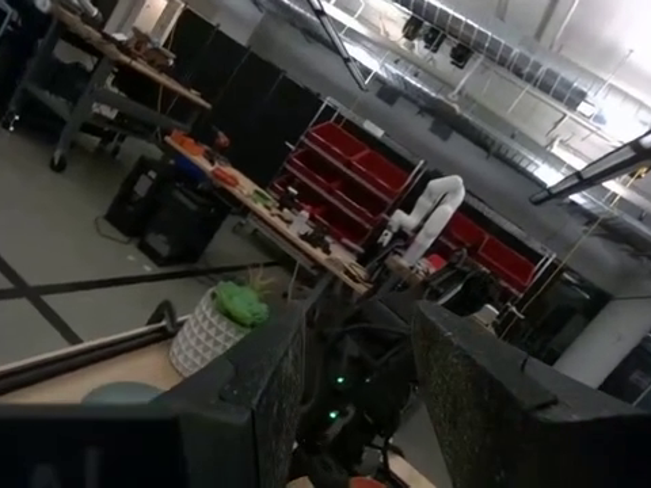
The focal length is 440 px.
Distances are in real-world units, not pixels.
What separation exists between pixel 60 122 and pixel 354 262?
2.92 meters

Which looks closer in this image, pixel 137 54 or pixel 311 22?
pixel 137 54

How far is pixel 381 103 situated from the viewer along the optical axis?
5274 millimetres

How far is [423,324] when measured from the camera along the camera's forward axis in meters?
0.10

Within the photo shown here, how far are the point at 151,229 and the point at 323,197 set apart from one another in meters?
2.23

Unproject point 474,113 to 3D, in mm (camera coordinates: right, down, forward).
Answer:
(1644, -1450, 4870)

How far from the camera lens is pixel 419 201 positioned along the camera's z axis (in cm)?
284.8

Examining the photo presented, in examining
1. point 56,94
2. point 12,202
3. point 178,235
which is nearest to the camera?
point 12,202

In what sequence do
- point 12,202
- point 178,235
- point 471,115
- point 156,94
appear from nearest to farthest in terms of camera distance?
point 12,202 < point 178,235 < point 156,94 < point 471,115

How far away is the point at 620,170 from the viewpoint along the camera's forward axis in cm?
361.9

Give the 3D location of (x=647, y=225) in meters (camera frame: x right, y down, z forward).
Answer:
(3.443, -0.196, 4.661)

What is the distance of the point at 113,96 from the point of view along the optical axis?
145.75 inches

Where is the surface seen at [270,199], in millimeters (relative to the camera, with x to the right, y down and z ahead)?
(-452, -361, 3612)

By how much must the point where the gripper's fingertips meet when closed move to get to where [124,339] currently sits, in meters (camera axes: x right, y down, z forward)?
(-0.327, 0.130, 0.576)

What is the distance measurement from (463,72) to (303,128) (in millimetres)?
1870

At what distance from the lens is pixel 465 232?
4767 mm

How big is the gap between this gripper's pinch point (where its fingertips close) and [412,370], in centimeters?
66.2

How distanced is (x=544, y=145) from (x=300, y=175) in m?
2.69

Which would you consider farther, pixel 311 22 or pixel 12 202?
pixel 311 22

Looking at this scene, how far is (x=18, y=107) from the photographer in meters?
3.63

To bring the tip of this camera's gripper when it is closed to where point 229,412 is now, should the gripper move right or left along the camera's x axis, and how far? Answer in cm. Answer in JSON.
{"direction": "left", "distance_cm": 2.2}

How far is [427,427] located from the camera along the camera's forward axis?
11.904 ft

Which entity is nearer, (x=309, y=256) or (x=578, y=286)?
(x=309, y=256)

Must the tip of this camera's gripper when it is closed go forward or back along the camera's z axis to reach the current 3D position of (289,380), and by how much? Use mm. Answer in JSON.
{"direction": "back", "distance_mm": 26}

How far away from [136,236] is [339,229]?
7.660 ft

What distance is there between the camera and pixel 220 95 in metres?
5.00

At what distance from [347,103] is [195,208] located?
9.272 feet
